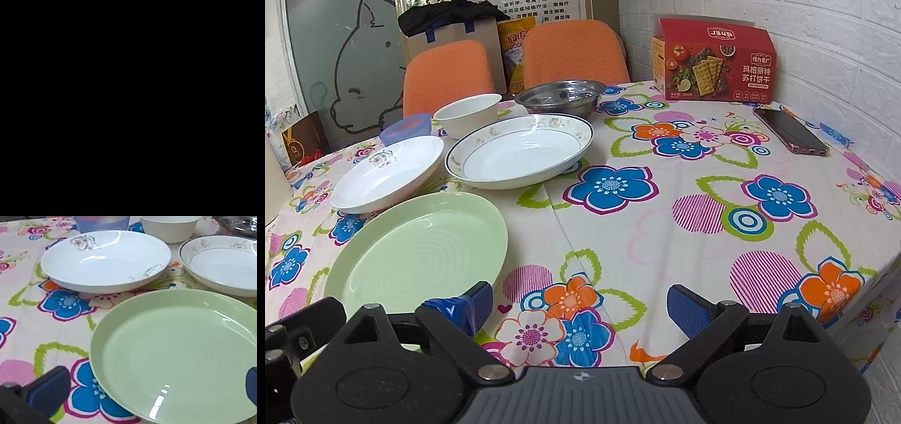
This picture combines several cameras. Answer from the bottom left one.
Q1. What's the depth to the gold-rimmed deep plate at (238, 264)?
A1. 41.0 cm

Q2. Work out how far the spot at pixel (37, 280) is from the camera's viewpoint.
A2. 38.3 cm

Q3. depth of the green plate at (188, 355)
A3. 26.0 cm

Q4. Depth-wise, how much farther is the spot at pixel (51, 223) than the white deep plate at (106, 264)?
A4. 16.7 cm

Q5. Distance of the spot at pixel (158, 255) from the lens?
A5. 39.4 cm

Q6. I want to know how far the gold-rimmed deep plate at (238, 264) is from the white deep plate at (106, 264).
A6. 20.1 cm

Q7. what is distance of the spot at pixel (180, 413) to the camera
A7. 21.0 cm

